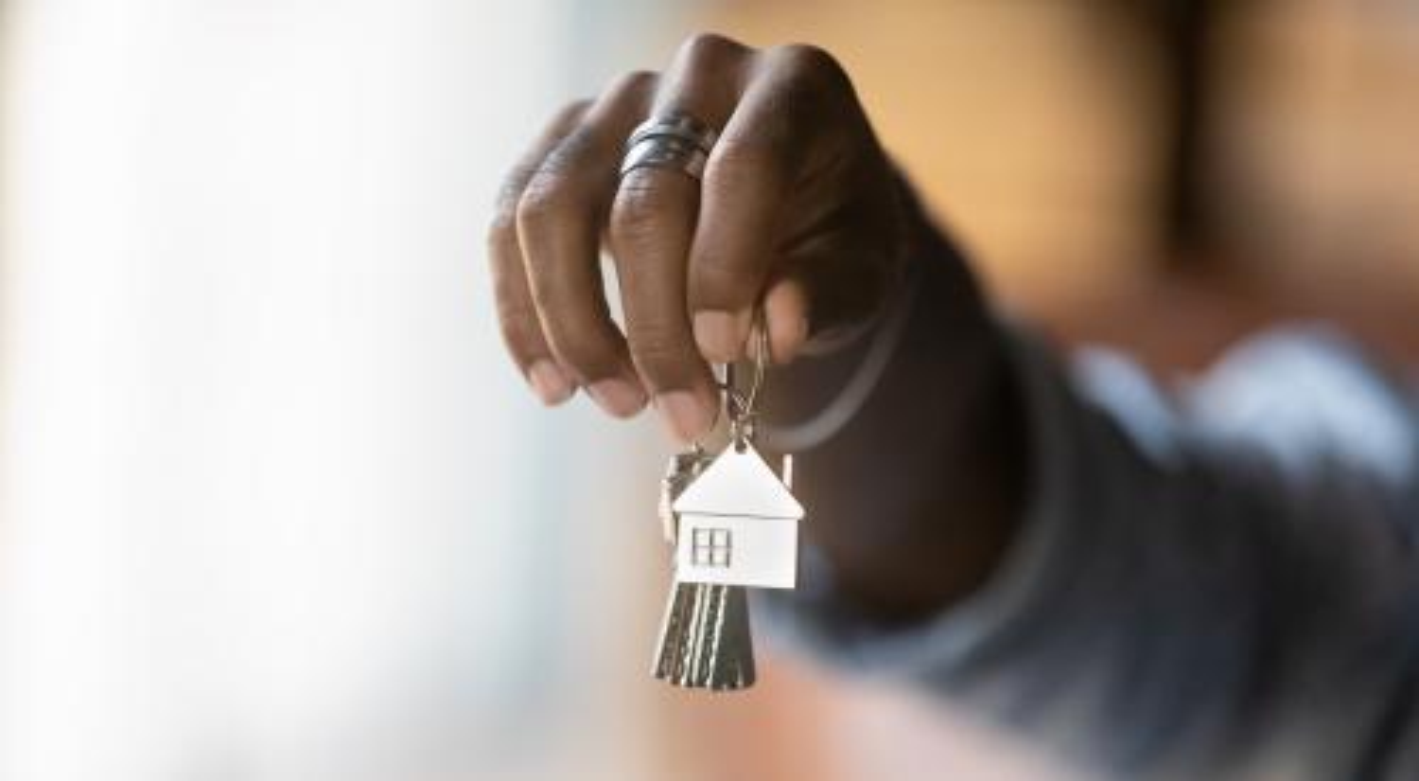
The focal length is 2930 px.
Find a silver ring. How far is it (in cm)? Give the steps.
Pixel: (671, 146)
Edges: (628, 149), (716, 137)
Span in pixels = sqrt((716 - 628)^2 + (149 - 137)^2) = 89 px
True span ≈ 2.2 cm
Distance = focal length * true span / span in pixels = 2930 * 2.2 / 89 = 72.4 cm
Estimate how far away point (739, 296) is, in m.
0.691
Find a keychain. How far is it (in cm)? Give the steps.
Pixel: (725, 546)
Edges: (702, 688), (759, 330)
Span in pixels = sqrt((759 - 702)^2 + (688 - 330)^2) = 363 px
True span ≈ 8.5 cm
Distance = focal length * true span / span in pixels = 2930 * 8.5 / 363 = 68.6 cm
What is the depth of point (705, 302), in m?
0.688
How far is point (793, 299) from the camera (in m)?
0.712
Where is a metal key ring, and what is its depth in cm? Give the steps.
Pixel: (756, 384)
Edges: (736, 447), (762, 313)
Span in pixels = sqrt((762 - 736)^2 + (447 - 313)^2) = 136 px
True span ≈ 3.3 cm
Distance = focal length * true span / span in pixels = 2930 * 3.3 / 136 = 71.1 cm
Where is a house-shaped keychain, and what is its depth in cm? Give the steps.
Pixel: (739, 523)
Edges: (736, 444), (742, 583)
Span in pixels = sqrt((742 - 736)^2 + (583 - 444)^2) = 139 px
True span ≈ 3.3 cm
Distance = focal length * true span / span in pixels = 2930 * 3.3 / 139 = 69.6 cm
